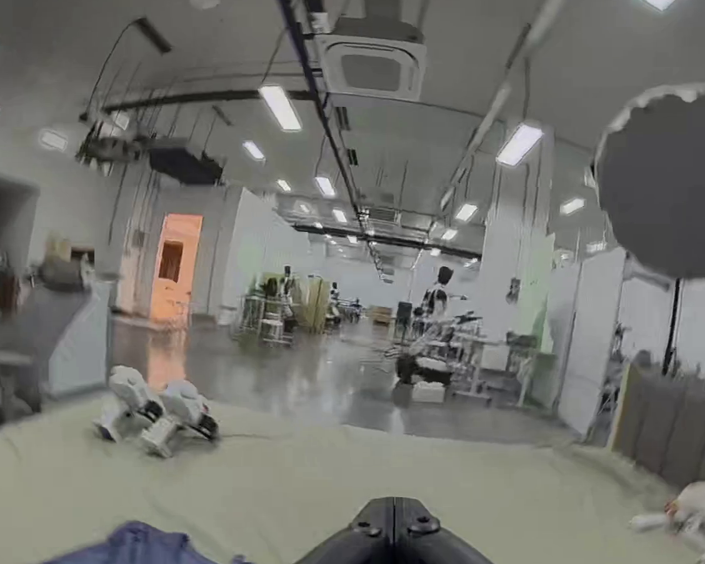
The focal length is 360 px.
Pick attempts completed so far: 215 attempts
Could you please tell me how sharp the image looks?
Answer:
Somewhat blurry and smeared
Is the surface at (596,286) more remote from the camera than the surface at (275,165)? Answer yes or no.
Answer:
No.
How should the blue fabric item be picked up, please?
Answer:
Pinch a raised fold gently and lift it slowly so it doesn't snag.
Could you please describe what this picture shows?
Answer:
A gripper faces a pale surface with blue fabric and white objects on it, in a large workshop-like room with equipment, ceiling lights and an orange door.
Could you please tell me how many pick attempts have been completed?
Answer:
215 attempts
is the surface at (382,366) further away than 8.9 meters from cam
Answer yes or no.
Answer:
No.
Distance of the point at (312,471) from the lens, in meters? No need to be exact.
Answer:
0.8 meters.
